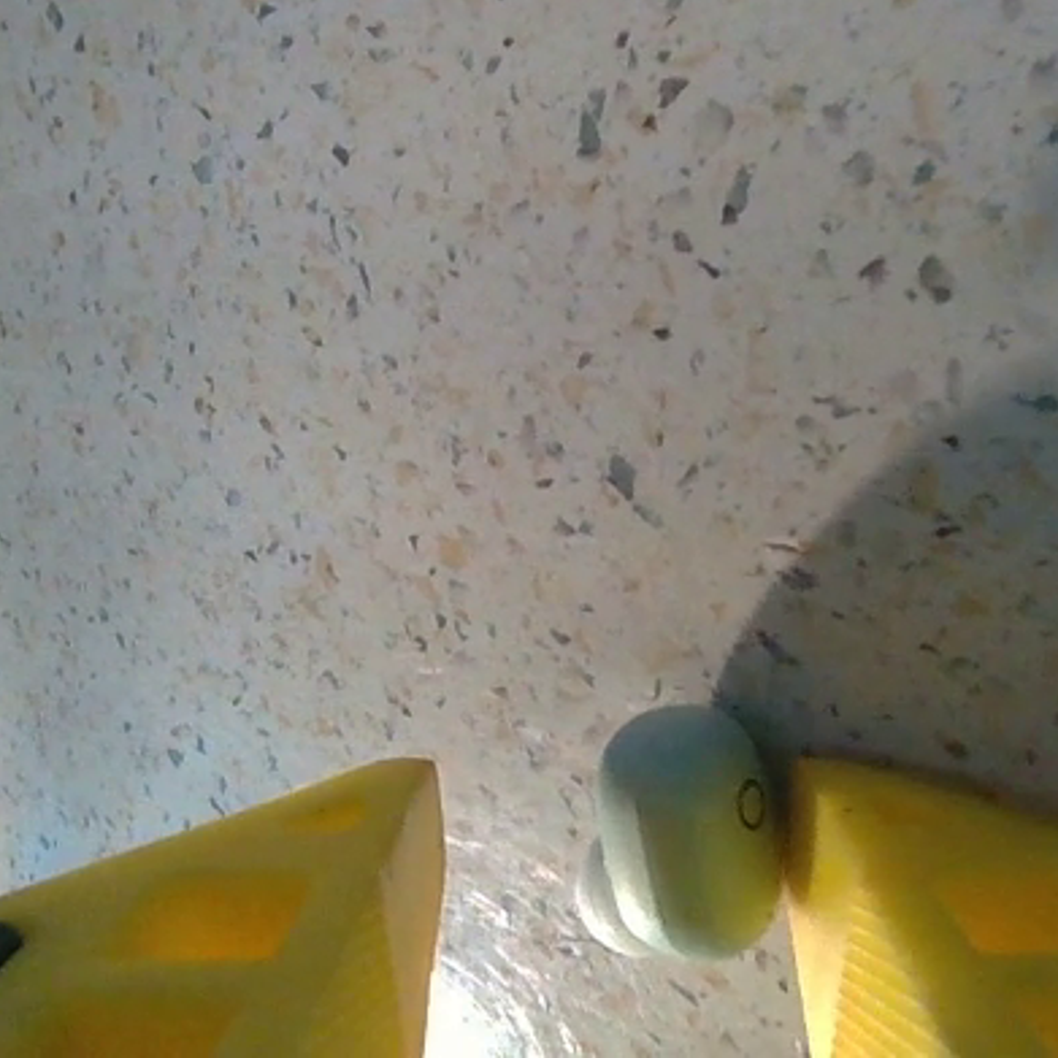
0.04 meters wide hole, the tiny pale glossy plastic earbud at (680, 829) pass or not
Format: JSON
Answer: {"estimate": true}
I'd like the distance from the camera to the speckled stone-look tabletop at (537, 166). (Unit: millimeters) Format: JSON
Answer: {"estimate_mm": 99}
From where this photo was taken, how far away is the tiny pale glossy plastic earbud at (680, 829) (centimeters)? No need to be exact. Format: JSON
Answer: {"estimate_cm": 9}
